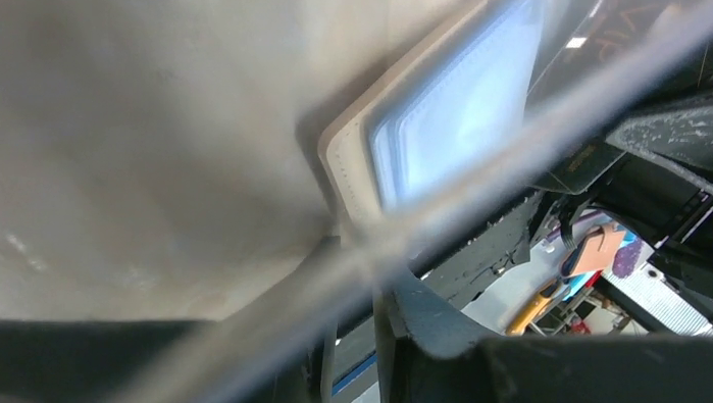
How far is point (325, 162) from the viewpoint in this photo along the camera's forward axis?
11.7 centimetres

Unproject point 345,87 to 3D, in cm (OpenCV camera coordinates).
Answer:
(-0.3, -2.7, 10.5)

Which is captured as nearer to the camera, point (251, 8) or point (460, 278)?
point (251, 8)

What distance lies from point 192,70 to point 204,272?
0.059 meters

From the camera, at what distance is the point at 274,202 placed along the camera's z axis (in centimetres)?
11.6

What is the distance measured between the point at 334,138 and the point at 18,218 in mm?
66

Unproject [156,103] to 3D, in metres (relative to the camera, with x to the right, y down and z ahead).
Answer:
(-0.035, -0.017, 0.076)

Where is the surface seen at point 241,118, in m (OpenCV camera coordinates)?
(-0.024, -0.017, 0.090)

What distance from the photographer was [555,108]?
195 mm

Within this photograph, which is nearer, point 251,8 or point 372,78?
point 251,8

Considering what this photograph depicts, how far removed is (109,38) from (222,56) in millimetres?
19

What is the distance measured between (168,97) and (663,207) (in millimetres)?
365

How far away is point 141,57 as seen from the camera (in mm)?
69

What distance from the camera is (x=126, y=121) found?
74mm

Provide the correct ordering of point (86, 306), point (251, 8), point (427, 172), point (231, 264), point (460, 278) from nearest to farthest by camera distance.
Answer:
point (251, 8)
point (86, 306)
point (231, 264)
point (427, 172)
point (460, 278)

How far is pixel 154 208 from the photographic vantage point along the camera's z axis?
9.1 centimetres

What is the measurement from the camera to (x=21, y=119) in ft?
0.207

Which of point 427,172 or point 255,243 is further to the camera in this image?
point 427,172

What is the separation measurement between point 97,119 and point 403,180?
0.099 metres

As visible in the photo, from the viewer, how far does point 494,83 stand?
14.8 cm

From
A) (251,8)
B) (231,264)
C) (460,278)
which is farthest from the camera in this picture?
(460,278)

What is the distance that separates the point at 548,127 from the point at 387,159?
0.334 feet

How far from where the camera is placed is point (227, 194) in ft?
0.335
